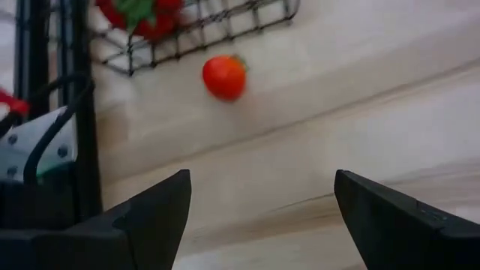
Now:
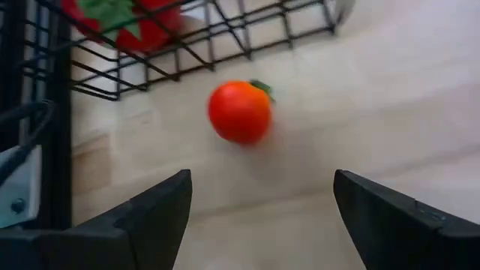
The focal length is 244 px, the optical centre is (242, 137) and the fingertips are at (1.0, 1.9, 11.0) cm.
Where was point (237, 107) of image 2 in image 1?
[222, 74]
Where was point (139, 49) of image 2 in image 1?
[152, 36]
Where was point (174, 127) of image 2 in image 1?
[176, 93]
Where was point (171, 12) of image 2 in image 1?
[177, 8]
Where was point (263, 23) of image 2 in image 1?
[240, 16]
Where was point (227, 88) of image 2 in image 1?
[215, 60]
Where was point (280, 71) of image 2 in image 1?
[253, 51]
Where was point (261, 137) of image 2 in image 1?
[239, 95]
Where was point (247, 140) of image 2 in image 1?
[230, 96]
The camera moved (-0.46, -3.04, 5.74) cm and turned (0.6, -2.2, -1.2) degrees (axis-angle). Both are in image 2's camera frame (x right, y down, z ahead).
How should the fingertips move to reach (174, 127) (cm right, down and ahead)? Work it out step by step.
In image 1: (176, 93)
Lens distortion: small
Without the rotation = (176, 93) rotated by (-0.6, 2.2, 1.2) degrees = (187, 95)
Shift in y = 95 - 127 = -32 px
Pixels from centre = 95 - 137 = -42 px
Depth = (focal length * move down - pixels from centre * move ahead) / shift = (244 * (-3.04) - (-42) * 5.74) / (-32) = (-741.76 - (-241.08)) / (-32) = -500.68 / (-32) = 15.6 cm
Right of the camera = (x - centre x) * depth / focal length = (174 - 242) * 15.6 / 244 = -4.3 cm
Down from the camera = (y - centre y) * depth / focal length = (127 - 137) * 15.6 / 244 = -0.6 cm
From the fingertips = (right, down, depth) - fingertips = (-4.3, -0.6, 15.6) - (1.0, 1.9, 11.0) = (-5.3, -2.5, 4.6) cm
Between the fingers? no
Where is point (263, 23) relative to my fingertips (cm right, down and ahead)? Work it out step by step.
In image 1: (240, 16)
Lens distortion: small
Without the rotation = (240, 16) rotated by (-0.6, 2.2, 1.2) degrees = (252, 19)
Shift in x = 252 - 263 = -11 px
Pixels from centre = 252 - 242 = 10 px
Depth = (focal length * move right - pixels from centre * move ahead) / shift = (244 * (-0.46) - 10 * 5.74) / (-11) = (-112.24 - 57.4) / (-11) = -169.64 / (-11) = 15.4 cm
Right of the camera = (x - centre x) * depth / focal length = (263 - 242) * 15.4 / 244 = 1.3 cm
Down from the camera = (y - centre y) * depth / focal length = (23 - 137) * 15.4 / 244 = -7.2 cm
From the fingertips = (right, down, depth) - fingertips = (1.3, -7.2, 15.4) - (1.0, 1.9, 11.0) = (0.3, -9.1, 4.4) cm
Between the fingers? no
